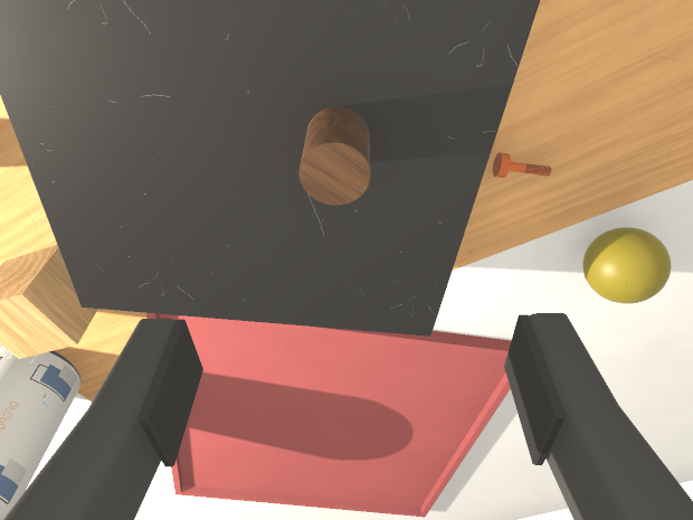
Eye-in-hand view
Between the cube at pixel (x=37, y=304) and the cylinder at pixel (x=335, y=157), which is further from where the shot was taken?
The cube lies farther out.

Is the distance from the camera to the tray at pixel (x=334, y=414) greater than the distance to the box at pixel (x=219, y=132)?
Yes

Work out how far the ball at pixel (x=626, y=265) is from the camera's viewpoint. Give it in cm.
Its depth is about 23.8 centimetres.

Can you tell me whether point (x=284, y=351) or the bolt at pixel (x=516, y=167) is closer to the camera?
Going with the bolt at pixel (x=516, y=167).

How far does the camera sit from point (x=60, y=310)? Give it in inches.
The depth is 10.6 inches.

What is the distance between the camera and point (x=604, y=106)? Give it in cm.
That's 22.0 centimetres.

